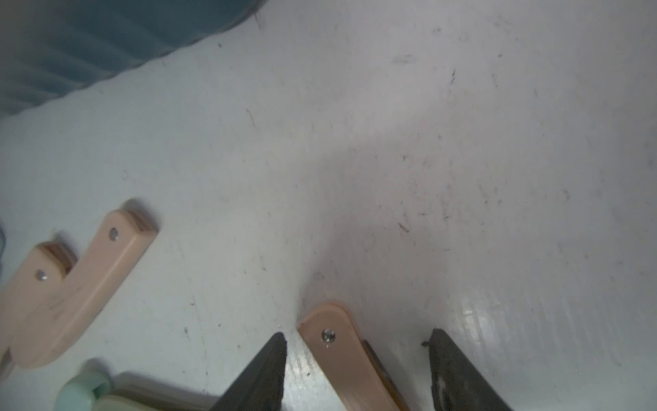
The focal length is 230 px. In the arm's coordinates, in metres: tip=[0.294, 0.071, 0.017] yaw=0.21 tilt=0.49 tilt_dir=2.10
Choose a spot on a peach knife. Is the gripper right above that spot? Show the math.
Peach knife: at (342, 352)
Spot straight below the gripper: (349, 344)
Gap right in the image: about -0.003 m
Gap up in the image: about -0.003 m
Image right, in the arm's axes = (cos(yaw), sin(yaw)) = (cos(0.21), sin(0.21)) = (0.978, 0.208)
Image up, in the arm's axes = (-sin(yaw), cos(yaw)) = (-0.208, 0.978)
Move = gap right * image right + gap up * image up = -0.003 * (0.978, 0.208) + (-0.003) * (-0.208, 0.978) = (-0.002, -0.004) m
New position = tip + move = (0.294, 0.071) + (-0.002, -0.004) = (0.292, 0.067) m
Distance to move = sqrt((-0.002)^2 + (-0.004)^2) = 0.004 m
Lined up (within 0.02 m)? 0.004 < 0.02, so yes
